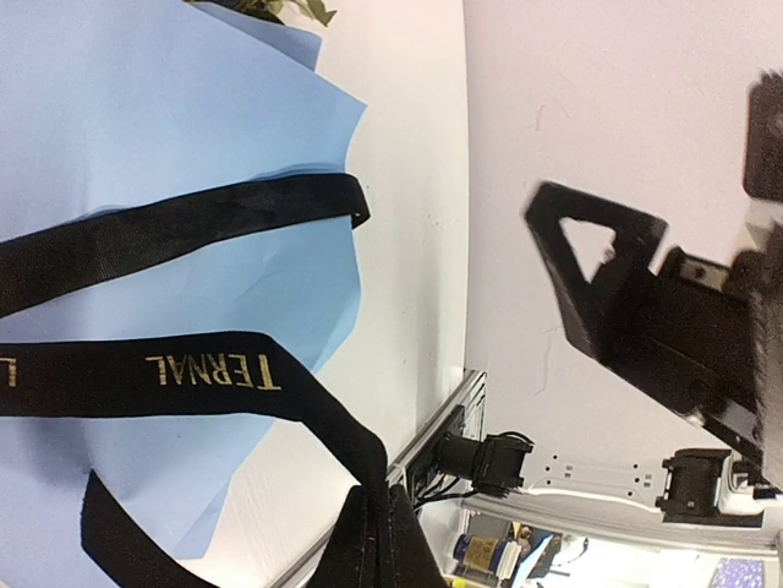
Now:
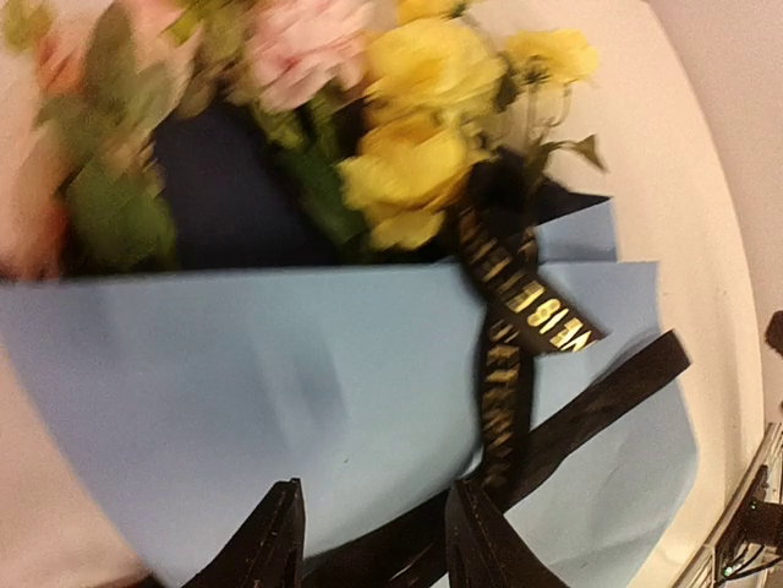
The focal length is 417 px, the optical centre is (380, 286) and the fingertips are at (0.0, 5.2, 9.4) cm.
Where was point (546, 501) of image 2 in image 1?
[176, 285]
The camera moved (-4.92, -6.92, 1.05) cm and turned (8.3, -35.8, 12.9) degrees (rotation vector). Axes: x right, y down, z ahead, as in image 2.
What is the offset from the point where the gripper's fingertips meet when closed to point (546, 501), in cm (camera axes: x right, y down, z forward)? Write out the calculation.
In image 1: (176, 285)
Lens distortion: too large to triangulate
Depth by eye ~ 16.7 cm
Right of the camera ~ 7.7 cm
Down from the camera ~ 10.1 cm
From the fingertips = (right, down, depth) - fingertips = (7.7, 10.1, 16.7) - (0.0, 5.2, 9.4) = (7.7, 4.9, 7.3) cm
Would closing now pinch that exact spot? no
